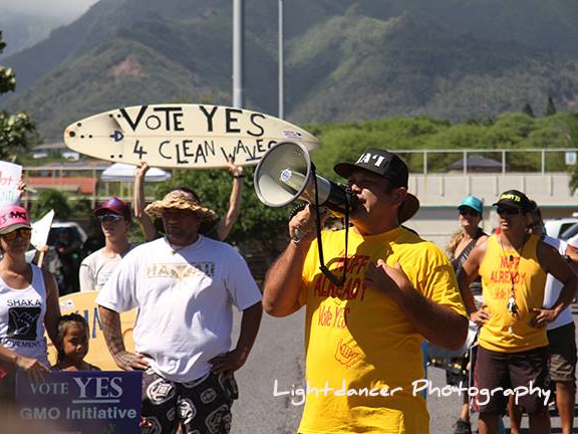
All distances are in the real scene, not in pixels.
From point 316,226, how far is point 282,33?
112ft

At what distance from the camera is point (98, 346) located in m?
7.24

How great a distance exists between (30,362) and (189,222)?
1.04m

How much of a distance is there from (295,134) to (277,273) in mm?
2922

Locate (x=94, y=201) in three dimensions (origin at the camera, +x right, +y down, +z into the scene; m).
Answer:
(-7.74, -0.62, 48.21)

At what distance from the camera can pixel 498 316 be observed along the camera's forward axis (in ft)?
24.1

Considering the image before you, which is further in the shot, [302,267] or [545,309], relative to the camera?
[545,309]

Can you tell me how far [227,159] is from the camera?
7.55 metres

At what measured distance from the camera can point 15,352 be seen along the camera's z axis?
6.17 metres

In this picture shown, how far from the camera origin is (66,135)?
766 centimetres

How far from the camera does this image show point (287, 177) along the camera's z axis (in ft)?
14.3

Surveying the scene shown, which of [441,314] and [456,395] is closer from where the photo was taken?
[441,314]

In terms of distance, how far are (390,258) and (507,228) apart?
9.98ft

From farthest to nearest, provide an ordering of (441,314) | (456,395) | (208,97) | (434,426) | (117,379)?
(208,97), (456,395), (434,426), (117,379), (441,314)

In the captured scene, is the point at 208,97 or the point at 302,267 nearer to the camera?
the point at 302,267

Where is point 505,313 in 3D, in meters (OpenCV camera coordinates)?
(1.31, 0.59, 7.32)

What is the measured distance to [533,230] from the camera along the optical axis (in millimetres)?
8239

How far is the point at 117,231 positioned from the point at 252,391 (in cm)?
389

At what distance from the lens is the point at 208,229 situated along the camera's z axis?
6566 mm

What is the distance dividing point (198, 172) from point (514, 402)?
2279 centimetres

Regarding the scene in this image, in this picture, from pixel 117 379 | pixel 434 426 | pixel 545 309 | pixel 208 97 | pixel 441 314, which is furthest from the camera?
pixel 208 97

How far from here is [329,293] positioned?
15.0 ft

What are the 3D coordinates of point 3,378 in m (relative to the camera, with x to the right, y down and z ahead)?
(-1.44, 0.81, 6.10)
